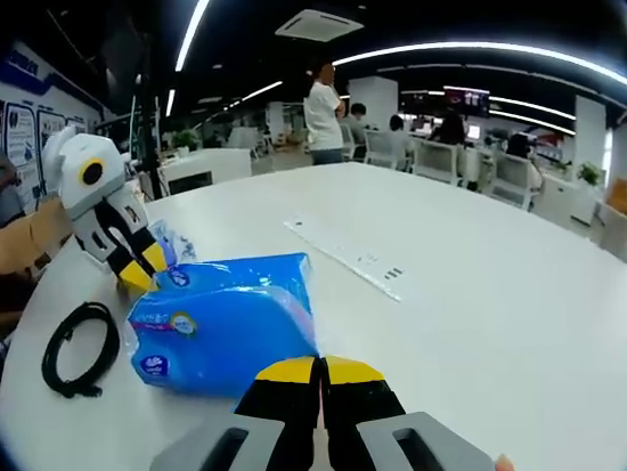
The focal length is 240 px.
In terms of distance to the camera, which is greater: the point at <239, 205> or the point at <129, 199>?

The point at <239, 205>, I'd say.

In terms of distance to the camera, which is greater: the point at <259, 200> or the point at <422, 390>?

The point at <259, 200>, I'd say.

In terms of distance to the camera, which is greater: the point at <434, 387> or the point at <515, 287>?

The point at <515, 287>, I'd say.

Find the depth of the point at <156, 318>. (in mm)

Approximately 120 mm.

The point at <422, 390> and the point at <515, 287>: distance? (in mm)

It's about 212 mm.

